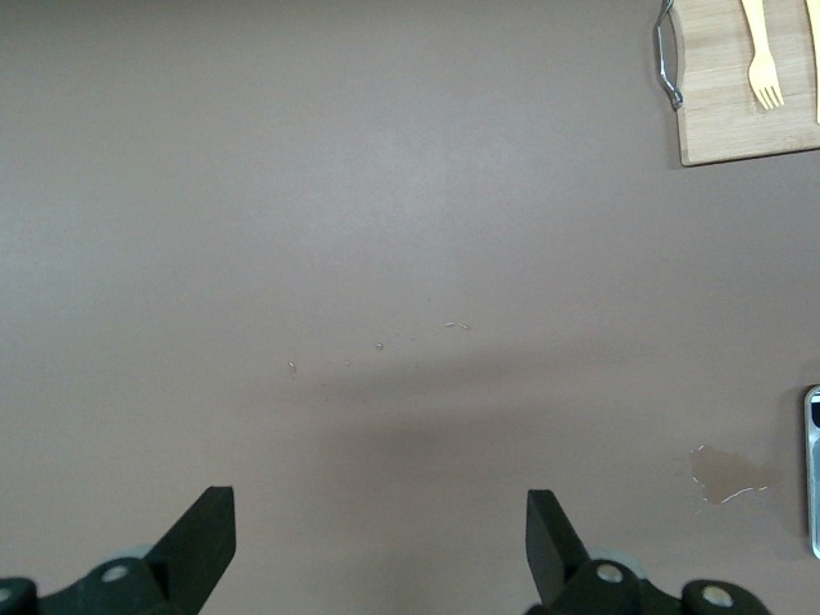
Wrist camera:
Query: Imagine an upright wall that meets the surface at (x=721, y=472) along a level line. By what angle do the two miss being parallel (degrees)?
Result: 90
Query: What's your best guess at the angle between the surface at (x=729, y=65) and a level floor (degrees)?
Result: 1
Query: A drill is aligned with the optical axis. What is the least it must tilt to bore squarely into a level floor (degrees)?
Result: 7
